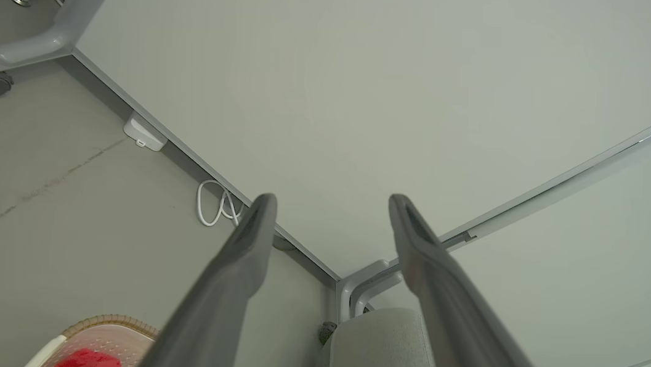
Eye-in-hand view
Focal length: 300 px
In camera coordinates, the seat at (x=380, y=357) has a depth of 61 cm.
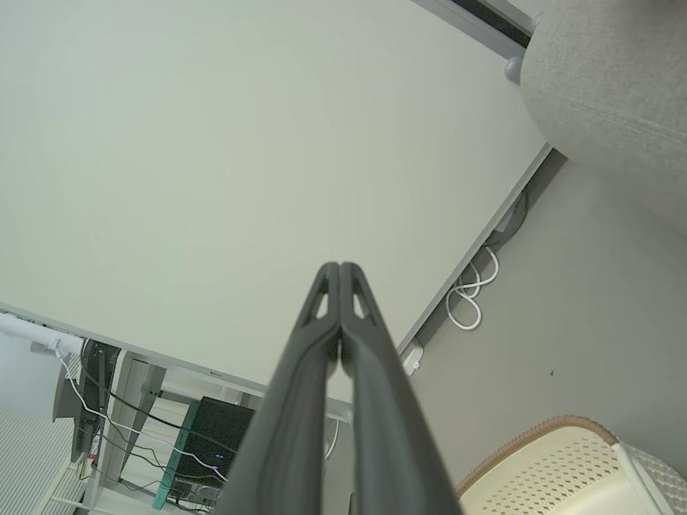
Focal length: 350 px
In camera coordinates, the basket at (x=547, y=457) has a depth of 43 cm.
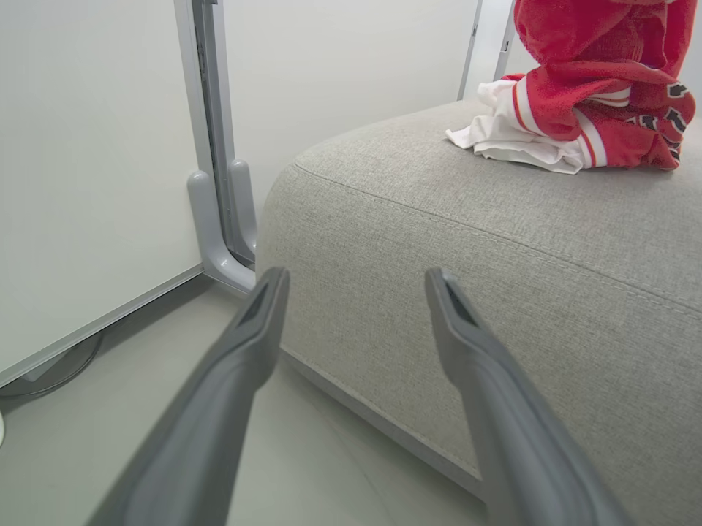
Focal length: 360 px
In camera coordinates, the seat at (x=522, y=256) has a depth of 24 cm.
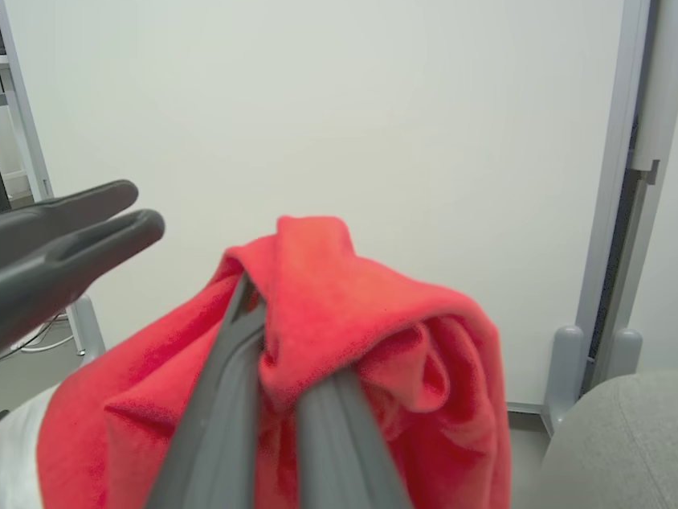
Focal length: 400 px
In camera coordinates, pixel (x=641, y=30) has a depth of 52 cm.
